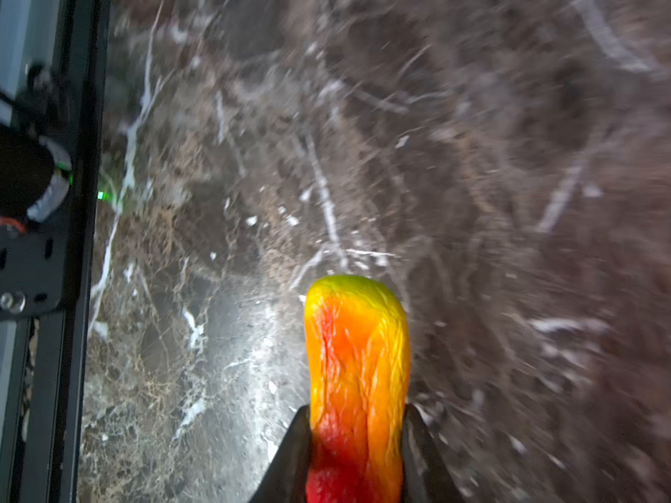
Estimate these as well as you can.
Estimate how far from the lens the spot at (478,339) is.
[A] 162 mm
[B] 77 mm
[C] 112 mm
[D] 53 mm
-> A
Estimate how far from the lens the spot at (456,82) is.
[A] 208 mm
[B] 311 mm
-> A
Estimate how far from the lens the spot at (212,458) is.
[A] 177 mm
[B] 81 mm
-> A
Estimate how far from the lens the spot at (199,479) is.
[A] 175 mm
[B] 247 mm
[C] 347 mm
-> A
Estimate how far from the lens the spot at (249,459) is.
[A] 375 mm
[B] 172 mm
[C] 79 mm
[D] 818 mm
-> B
Estimate how far from the lens the spot at (28,353) is.
[A] 124 mm
[B] 390 mm
[C] 220 mm
-> C
Find the real distance, not the image one, between the spot at (212,458) and the spot at (28,353).
[A] 112 mm
[B] 338 mm
[C] 161 mm
[D] 234 mm
-> C
Judging from the image, how far is the spot at (166,485) from the spot at (456,82)?
[A] 197 mm
[B] 319 mm
-> B
